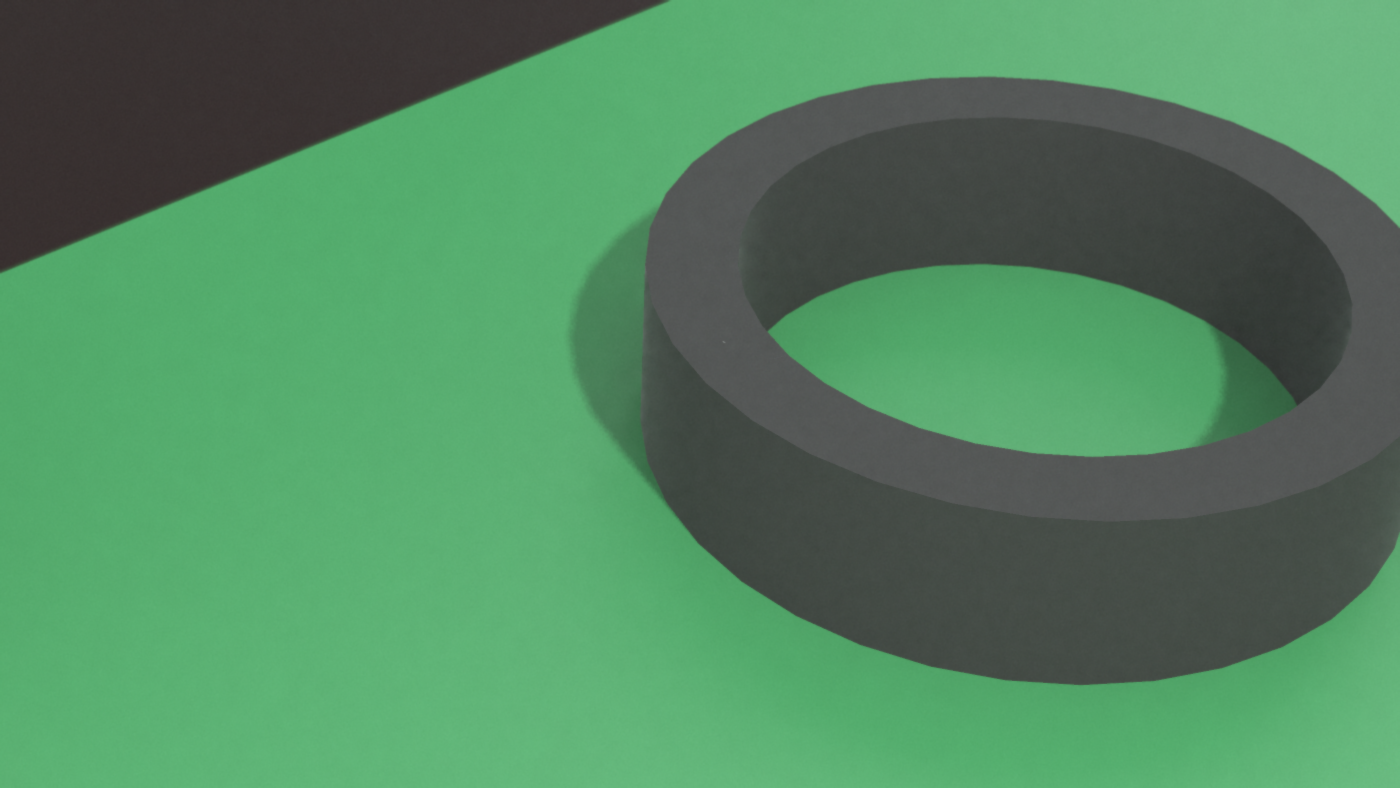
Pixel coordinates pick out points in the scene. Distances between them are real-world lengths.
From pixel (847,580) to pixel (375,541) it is 0.058m.
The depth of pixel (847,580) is 0.280m.
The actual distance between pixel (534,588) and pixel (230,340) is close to 0.065m.
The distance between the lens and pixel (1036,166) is 0.341m.
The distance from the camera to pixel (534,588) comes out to 0.290m.
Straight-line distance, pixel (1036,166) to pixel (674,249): 0.062m.
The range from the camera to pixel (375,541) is 0.296m.
